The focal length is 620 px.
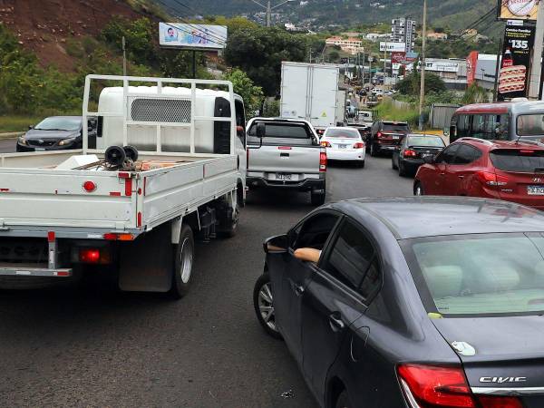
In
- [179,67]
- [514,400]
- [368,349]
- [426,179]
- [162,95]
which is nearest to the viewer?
[514,400]

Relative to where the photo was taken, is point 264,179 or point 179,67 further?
point 179,67

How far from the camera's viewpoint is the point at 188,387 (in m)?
4.54

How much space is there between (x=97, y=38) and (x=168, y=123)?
63601mm

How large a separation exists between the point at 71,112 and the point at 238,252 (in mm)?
37401

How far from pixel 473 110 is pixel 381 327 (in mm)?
18855

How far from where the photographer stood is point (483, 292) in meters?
3.08

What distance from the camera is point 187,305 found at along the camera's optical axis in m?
6.52

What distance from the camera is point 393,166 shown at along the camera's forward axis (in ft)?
75.4

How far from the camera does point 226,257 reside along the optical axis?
8.72 metres

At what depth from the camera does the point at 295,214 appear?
1255 cm

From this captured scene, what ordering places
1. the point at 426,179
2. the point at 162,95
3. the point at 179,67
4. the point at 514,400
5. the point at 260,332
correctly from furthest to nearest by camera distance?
1. the point at 179,67
2. the point at 426,179
3. the point at 162,95
4. the point at 260,332
5. the point at 514,400

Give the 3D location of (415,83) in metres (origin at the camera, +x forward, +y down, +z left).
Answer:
(73.06, -14.17, -16.95)

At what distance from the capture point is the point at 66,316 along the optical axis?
6020 millimetres

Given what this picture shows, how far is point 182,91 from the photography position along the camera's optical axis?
938 centimetres

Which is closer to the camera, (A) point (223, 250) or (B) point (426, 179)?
(A) point (223, 250)

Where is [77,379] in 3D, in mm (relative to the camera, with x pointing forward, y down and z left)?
(4609, 1306, 1447)

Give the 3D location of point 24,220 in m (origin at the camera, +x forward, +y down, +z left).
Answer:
(5.24, 0.14, 2.10)

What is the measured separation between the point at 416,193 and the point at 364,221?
33.3ft

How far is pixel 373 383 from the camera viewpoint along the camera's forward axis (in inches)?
110

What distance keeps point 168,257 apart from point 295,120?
330 inches

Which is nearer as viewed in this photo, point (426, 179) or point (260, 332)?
point (260, 332)

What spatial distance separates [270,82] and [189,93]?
44.3 m
